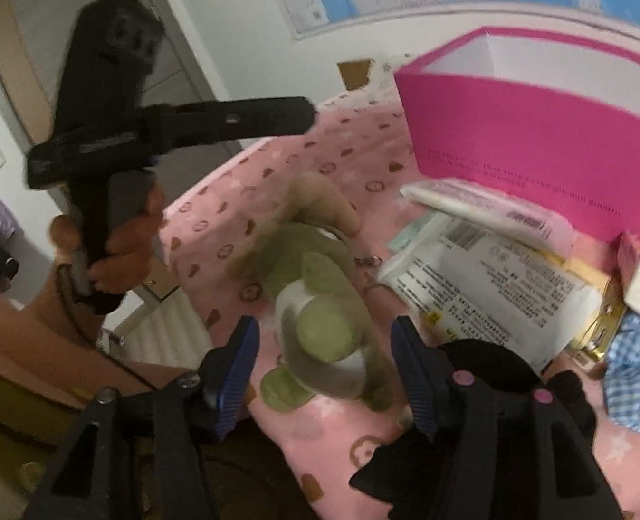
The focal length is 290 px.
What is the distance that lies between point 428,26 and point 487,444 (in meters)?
0.55

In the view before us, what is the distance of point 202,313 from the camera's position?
0.24 m

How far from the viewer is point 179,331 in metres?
1.26

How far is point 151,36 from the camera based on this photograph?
0.13 m

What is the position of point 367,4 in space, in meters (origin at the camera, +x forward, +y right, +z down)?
(0.392, 0.091, -0.487)

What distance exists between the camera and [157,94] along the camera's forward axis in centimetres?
103.0

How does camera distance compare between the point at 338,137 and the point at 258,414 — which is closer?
the point at 258,414

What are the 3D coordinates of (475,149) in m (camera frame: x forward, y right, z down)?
(0.192, 0.121, -0.085)

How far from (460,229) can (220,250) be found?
227 millimetres

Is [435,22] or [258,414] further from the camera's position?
[435,22]

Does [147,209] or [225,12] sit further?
[225,12]

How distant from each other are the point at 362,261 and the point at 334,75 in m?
0.62

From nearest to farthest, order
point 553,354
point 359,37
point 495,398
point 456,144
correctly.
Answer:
point 495,398 < point 553,354 < point 456,144 < point 359,37

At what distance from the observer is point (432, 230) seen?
19.1cm

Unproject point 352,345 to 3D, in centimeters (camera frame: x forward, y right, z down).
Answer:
(10.7, 1.2, 3.2)

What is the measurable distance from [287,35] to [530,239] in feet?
2.64

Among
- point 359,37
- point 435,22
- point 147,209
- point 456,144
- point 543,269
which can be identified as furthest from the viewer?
point 359,37

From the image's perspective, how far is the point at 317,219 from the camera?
8.39 inches

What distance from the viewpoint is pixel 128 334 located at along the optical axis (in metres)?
1.39

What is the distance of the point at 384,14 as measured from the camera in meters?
0.39

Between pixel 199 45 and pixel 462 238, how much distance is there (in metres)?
1.46

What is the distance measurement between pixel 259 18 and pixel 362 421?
38.12 inches

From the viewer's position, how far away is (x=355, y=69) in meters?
0.53
